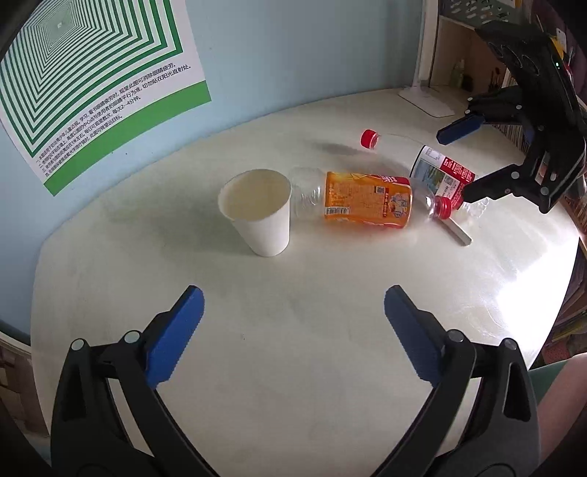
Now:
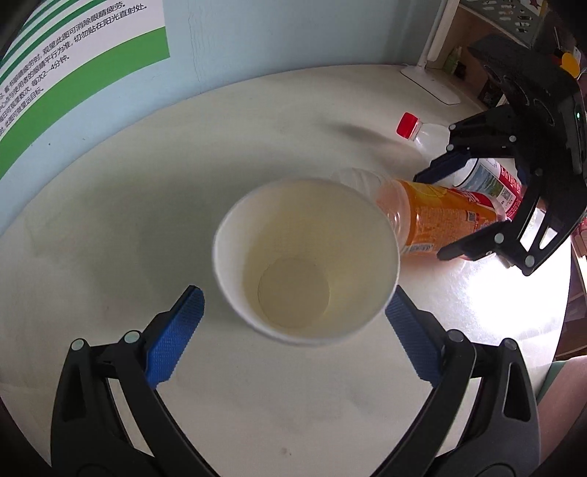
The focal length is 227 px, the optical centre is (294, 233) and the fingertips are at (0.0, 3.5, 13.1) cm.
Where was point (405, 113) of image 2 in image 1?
[366, 129]
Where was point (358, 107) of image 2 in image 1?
[343, 130]
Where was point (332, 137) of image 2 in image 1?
[315, 153]
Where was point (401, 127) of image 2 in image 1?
[364, 140]
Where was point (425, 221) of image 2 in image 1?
[338, 192]
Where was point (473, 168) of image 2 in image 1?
[415, 163]
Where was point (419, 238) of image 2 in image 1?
[335, 203]
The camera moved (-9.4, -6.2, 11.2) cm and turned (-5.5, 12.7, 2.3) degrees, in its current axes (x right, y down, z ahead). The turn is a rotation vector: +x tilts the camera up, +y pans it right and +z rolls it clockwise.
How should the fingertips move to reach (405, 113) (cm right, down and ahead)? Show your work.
Same point in image 1: (366, 129)
Lens distortion: too large to triangulate
Depth: about 21.4 cm
Right of the camera: about 13.0 cm
Down from the camera: about -13.9 cm
Offset = (right, down, depth) - fingertips = (13.0, -13.9, 21.4) - (0.0, 3.5, 13.1) = (13.0, -17.4, 8.3) cm
Is that point where the fingertips would close? no
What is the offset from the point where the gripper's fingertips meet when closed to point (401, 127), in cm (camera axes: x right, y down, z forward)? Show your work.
Same point in image 1: (364, 140)
Lens distortion: too large to triangulate
Depth: about 22.3 cm
Right of the camera: about 12.6 cm
Down from the camera: about -12.3 cm
Offset = (right, down, depth) - fingertips = (12.6, -12.3, 22.3) - (0.0, 3.5, 13.1) = (12.6, -15.8, 9.2) cm
Is that point where the fingertips would close? no
